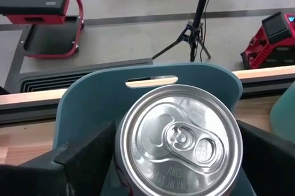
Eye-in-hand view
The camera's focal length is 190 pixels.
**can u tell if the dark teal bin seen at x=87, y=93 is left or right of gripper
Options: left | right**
left

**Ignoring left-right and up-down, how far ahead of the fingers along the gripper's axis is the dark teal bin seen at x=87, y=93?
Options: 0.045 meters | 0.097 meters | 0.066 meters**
0.045 meters

